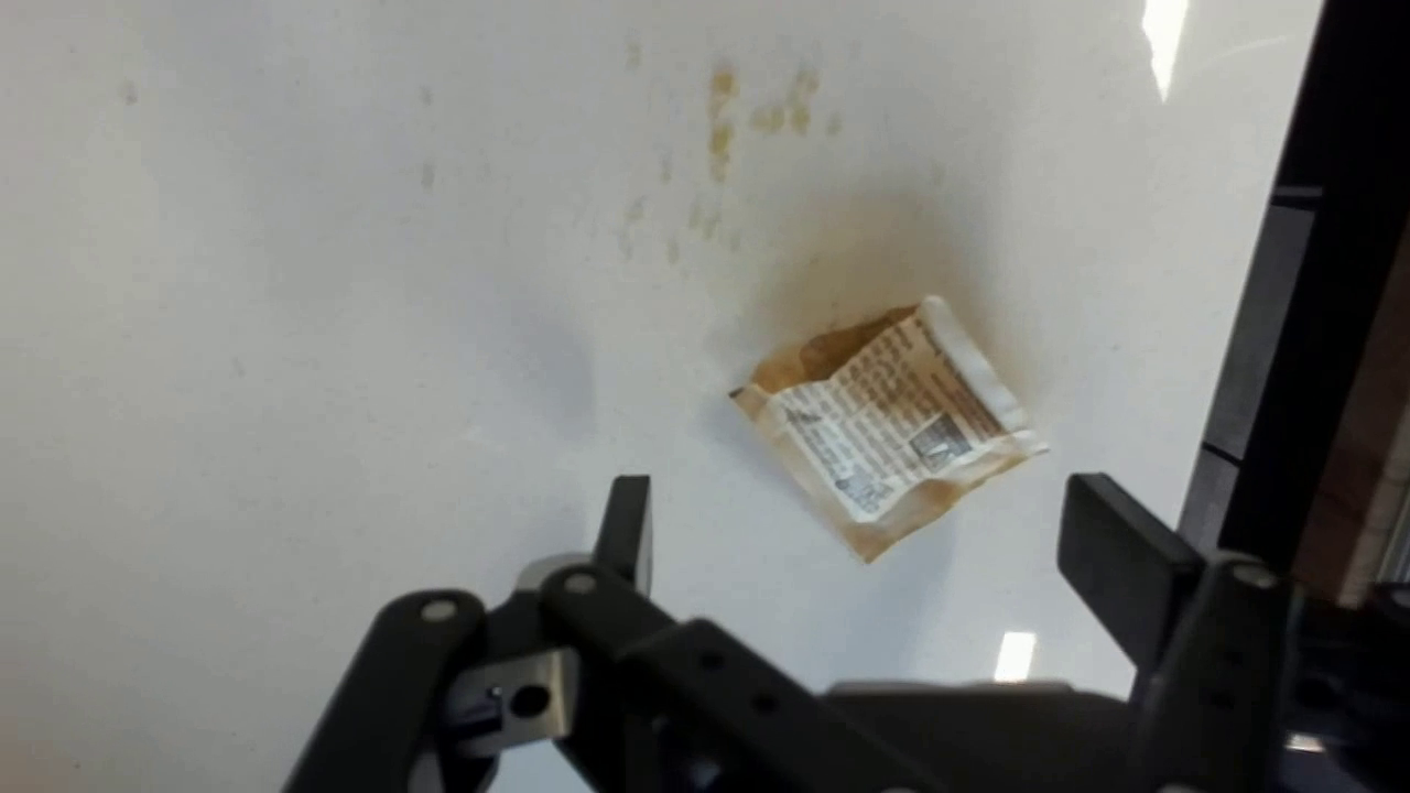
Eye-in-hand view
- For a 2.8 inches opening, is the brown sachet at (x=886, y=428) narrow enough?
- Yes.
